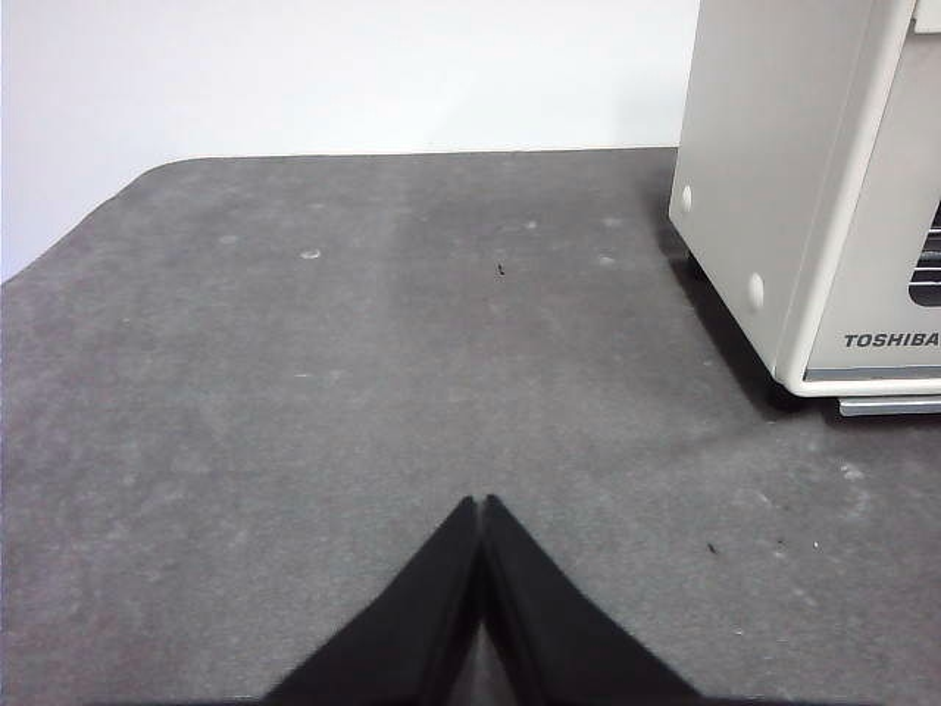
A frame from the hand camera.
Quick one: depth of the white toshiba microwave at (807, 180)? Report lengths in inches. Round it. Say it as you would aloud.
eleven inches

